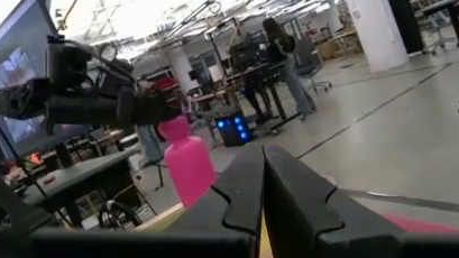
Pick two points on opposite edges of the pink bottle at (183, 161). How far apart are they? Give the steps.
Real span: about 7.1 cm
Opposite edges: (167, 167), (208, 153)
Span in the image = sqrt((208 - 167)^2 + (167 - 153)^2) = 43 px
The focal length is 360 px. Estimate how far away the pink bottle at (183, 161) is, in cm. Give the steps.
Depth = focal length * real span / span in the image = 360 * 7.1 / 43 = 59.4 cm
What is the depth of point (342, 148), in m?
3.604
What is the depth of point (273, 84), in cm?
540.7
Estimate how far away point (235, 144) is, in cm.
554.6
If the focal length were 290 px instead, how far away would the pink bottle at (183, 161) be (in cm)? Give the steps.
Depth = focal length * real span / span in the image = 290 * 7.1 / 43 = 47.9 cm
